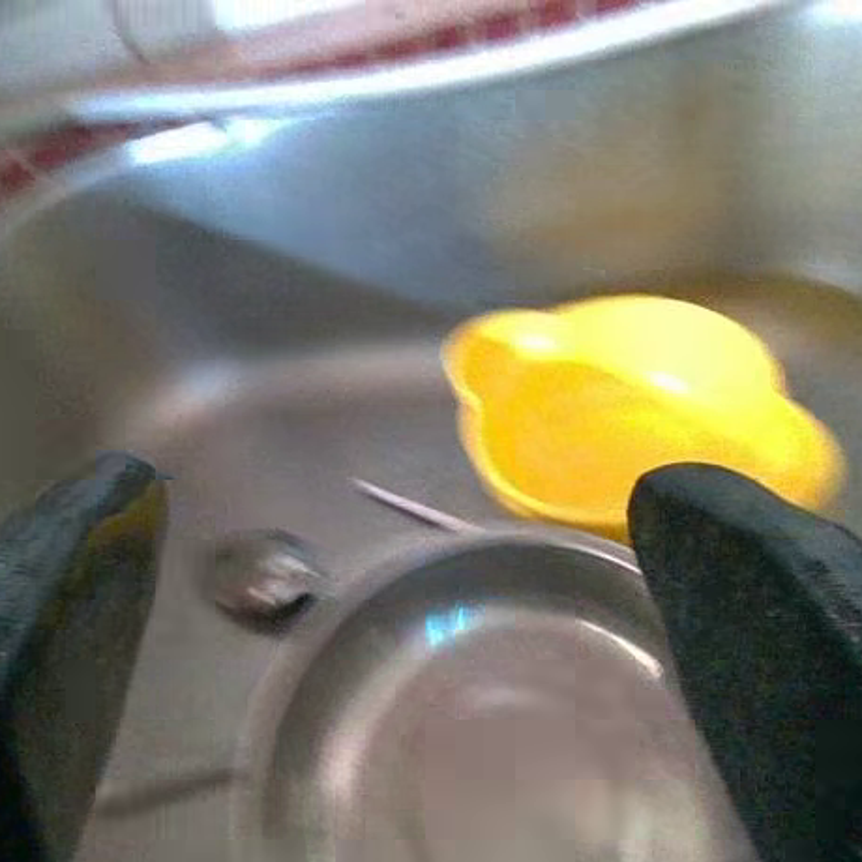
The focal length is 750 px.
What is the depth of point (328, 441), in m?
0.37
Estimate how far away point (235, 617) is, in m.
0.32
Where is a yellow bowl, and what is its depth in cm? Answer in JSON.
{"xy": [587, 394], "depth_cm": 28.5}
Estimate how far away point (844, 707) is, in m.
0.06
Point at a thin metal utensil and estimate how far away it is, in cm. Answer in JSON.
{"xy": [437, 520], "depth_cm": 31.9}
